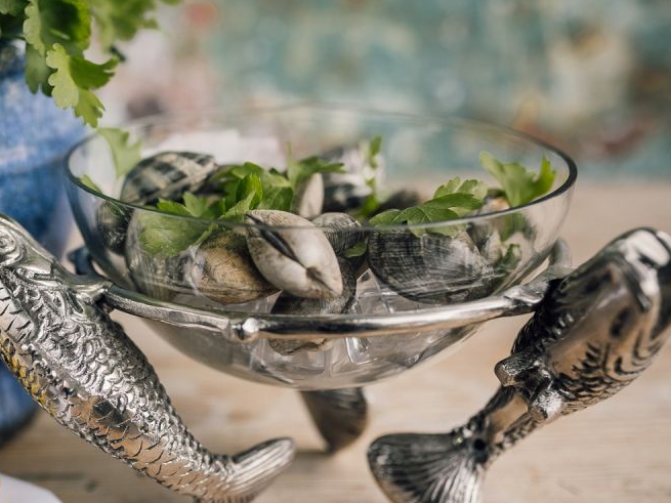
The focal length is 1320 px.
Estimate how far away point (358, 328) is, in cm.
50.5
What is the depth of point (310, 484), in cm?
63.5
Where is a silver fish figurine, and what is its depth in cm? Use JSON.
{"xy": [93, 369], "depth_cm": 53.5}
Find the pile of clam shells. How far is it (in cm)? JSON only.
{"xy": [293, 244], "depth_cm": 49.6}
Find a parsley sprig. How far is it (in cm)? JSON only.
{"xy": [227, 203], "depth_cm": 54.6}
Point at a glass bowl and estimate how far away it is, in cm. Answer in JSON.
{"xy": [373, 268], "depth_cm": 51.8}
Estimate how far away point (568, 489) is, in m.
0.63
